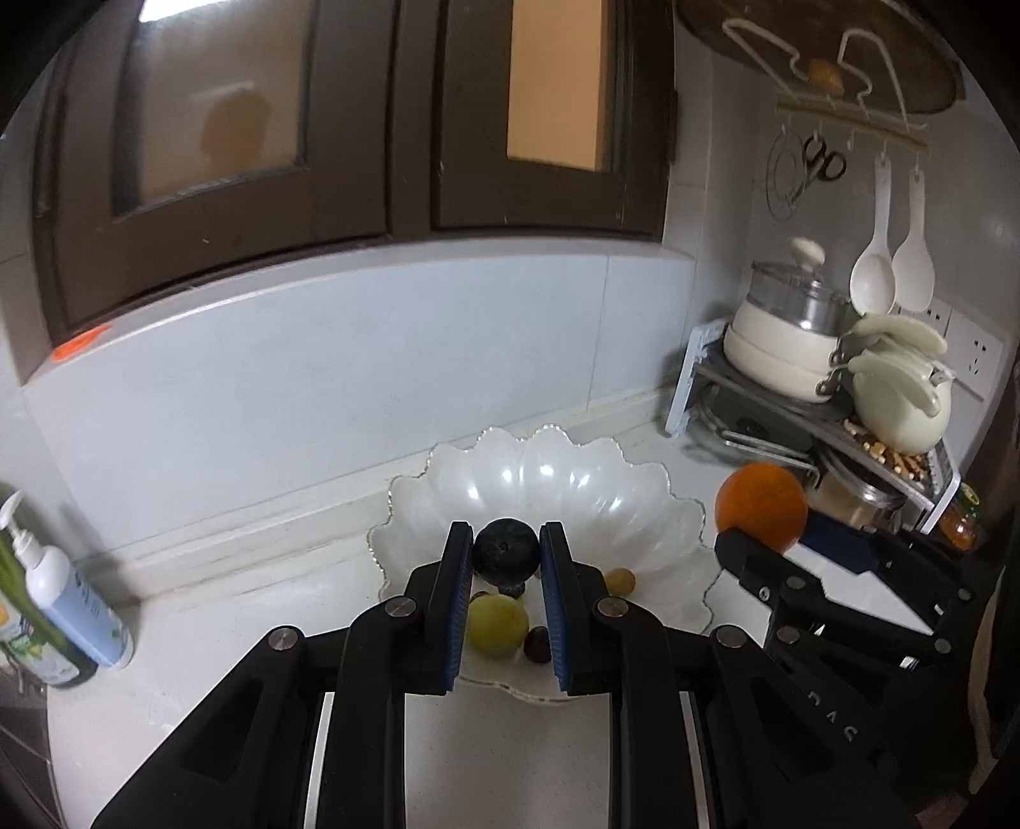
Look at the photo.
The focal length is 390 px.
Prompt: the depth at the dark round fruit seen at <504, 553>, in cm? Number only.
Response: 11.4

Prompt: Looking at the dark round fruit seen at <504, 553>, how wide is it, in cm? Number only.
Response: 2.2

